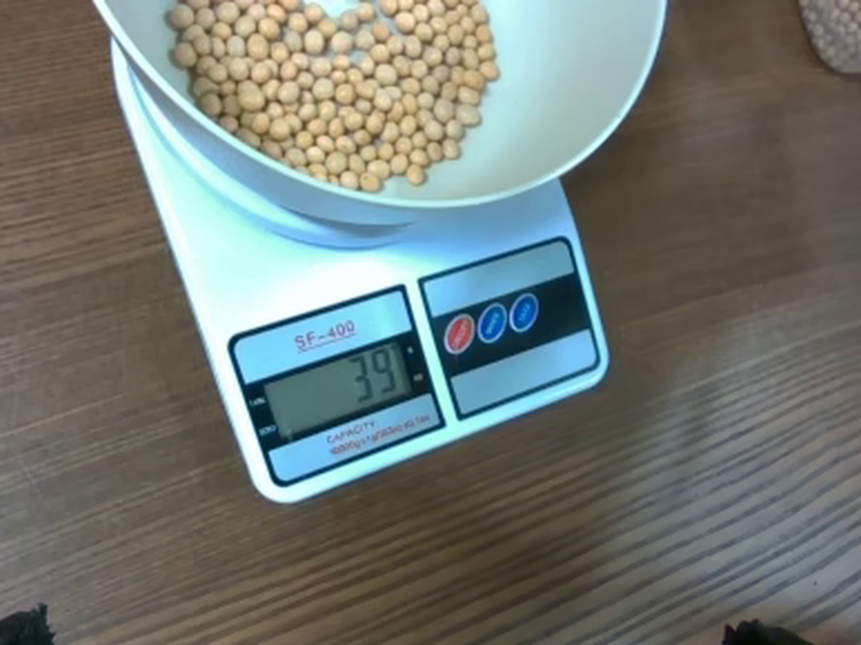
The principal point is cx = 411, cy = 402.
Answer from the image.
Roughly where is the display relative to the camera, in cm? Use x right, y down, z forward for the axes and give x, y, z.
Answer:
-2.3, -0.5, 26.0
